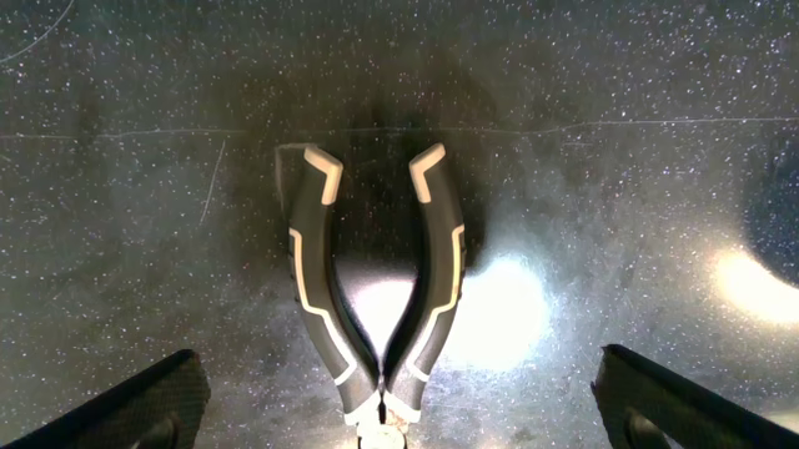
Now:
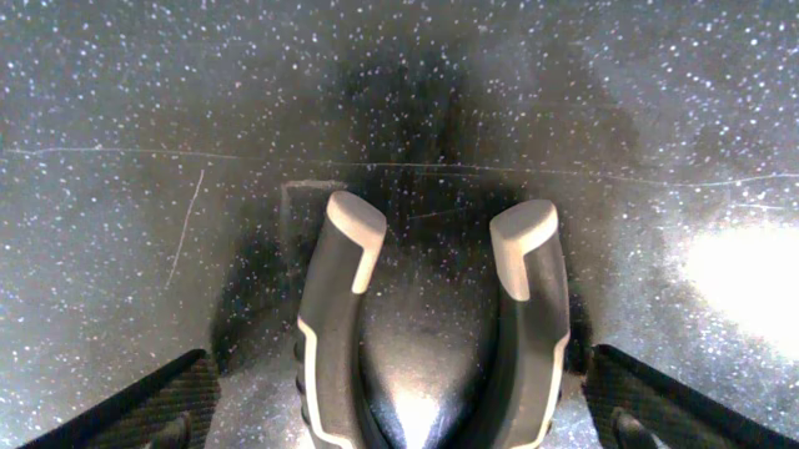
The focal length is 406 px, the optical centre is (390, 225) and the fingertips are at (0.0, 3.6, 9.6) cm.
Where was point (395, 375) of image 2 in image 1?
[358, 278]
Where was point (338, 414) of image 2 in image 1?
[319, 292]
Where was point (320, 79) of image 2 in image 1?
[296, 79]
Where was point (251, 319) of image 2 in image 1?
[258, 243]
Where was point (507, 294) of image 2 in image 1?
[418, 201]
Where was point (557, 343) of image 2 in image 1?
[453, 230]
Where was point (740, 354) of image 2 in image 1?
[589, 247]
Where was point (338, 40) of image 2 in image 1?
[306, 55]
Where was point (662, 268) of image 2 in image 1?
[527, 189]
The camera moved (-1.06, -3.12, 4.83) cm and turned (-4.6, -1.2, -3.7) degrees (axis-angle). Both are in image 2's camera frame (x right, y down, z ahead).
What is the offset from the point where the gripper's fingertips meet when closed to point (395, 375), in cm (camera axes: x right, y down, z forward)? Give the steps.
In image 1: (358, 278)
Lens distortion: small
Without the rotation = (358, 278) rotated by (4.6, 1.2, 3.7) degrees = (364, 243)
Parallax in y = 243 - 375 = -132 px
Pixels from centre = 243 - 225 = 18 px
Depth = (focal length * move down - pixels from centre * move ahead) / parallax = (406 * (-3.12) - 18 * 4.83) / (-132) = (-1266.72 - 86.94) / (-132) = -1353.66 / (-132) = 10.3 cm
Right of the camera = (x - centre x) * depth / focal length = (395 - 390) * 10.3 / 406 = 0.1 cm
Down from the camera = (y - centre y) * depth / focal length = (375 - 225) * 10.3 / 406 = 3.8 cm
From the fingertips = (right, down, depth) - fingertips = (0.1, 3.8, 10.3) - (0.0, 3.6, 9.6) = (0.1, 0.2, 0.7) cm
Between the fingers? yes
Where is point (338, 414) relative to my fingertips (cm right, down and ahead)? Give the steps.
In image 1: (319, 292)
Lens distortion: small
Without the rotation = (319, 292) rotated by (4.6, 1.2, 3.7) degrees = (325, 254)
Parallax in y = 254 - 414 = -160 px
Pixels from centre = 254 - 225 = 29 px
Depth = (focal length * move down - pixels from centre * move ahead) / parallax = (406 * (-3.12) - 29 * 4.83) / (-160) = (-1266.72 - 140.07) / (-160) = -1406.79 / (-160) = 8.8 cm
Right of the camera = (x - centre x) * depth / focal length = (338 - 390) * 8.8 / 406 = -1.1 cm
Down from the camera = (y - centre y) * depth / focal length = (414 - 225) * 8.8 / 406 = 4.1 cm
From the fingertips = (right, down, depth) - fingertips = (-1.1, 4.1, 8.8) - (0.0, 3.6, 9.6) = (-1.1, 0.5, -0.8) cm
Between the fingers? yes
